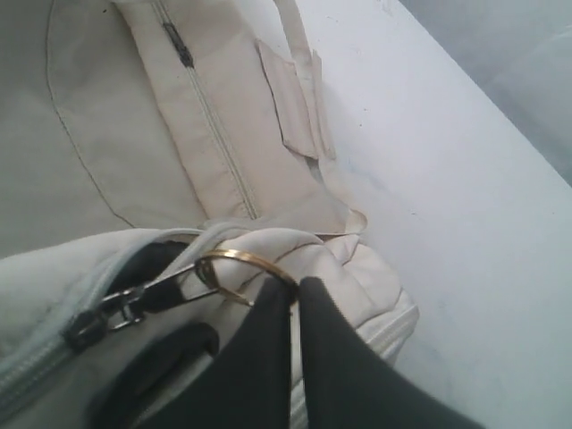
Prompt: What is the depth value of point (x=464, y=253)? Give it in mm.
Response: 476 mm.

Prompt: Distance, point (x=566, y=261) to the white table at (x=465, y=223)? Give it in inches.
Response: 6.6 in.

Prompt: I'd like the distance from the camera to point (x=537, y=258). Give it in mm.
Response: 528 mm.

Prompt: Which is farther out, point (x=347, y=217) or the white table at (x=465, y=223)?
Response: The white table at (x=465, y=223).

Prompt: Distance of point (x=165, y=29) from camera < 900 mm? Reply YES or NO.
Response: YES.

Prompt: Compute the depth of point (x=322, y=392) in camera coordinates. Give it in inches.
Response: 2.7 in.

